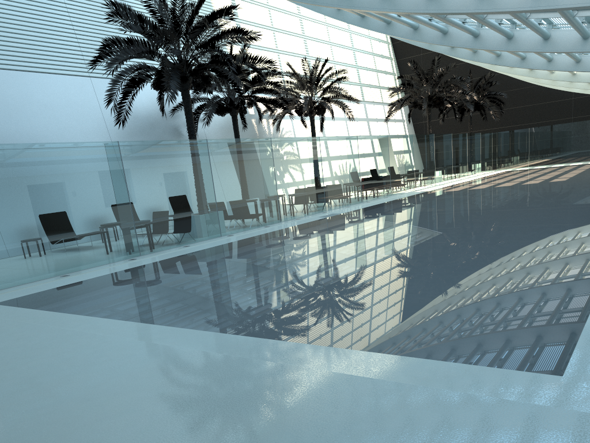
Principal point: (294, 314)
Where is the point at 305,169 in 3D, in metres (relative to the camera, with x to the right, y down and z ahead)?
(0.35, -5.04, 17.38)

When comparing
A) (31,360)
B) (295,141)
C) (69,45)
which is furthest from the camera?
(69,45)

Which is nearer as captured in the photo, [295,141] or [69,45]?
[295,141]

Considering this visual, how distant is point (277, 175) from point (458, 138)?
18161 mm

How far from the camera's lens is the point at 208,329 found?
5.64 metres

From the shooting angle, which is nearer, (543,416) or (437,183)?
(543,416)

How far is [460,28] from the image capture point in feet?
43.8

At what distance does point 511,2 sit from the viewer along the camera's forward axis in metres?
8.73

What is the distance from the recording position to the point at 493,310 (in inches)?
203

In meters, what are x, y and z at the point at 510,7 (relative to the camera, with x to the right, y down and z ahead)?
(3.75, -5.35, 8.76)

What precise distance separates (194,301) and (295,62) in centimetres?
2630

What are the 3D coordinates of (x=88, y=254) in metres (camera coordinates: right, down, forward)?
(-4.53, -1.32, 11.01)

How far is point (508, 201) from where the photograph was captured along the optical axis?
50.2ft

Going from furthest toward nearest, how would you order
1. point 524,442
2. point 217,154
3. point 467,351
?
point 217,154 > point 467,351 > point 524,442

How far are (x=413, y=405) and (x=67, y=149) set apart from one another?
32.5ft

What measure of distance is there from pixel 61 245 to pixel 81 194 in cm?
121

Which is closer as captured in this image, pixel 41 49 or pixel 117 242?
pixel 117 242

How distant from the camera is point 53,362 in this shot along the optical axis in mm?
4961

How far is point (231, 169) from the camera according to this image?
14.5 metres

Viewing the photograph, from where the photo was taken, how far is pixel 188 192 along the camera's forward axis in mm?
13185

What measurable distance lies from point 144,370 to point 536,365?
3212 mm

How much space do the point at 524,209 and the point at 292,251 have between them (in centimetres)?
667

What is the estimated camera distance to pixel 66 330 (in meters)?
6.12
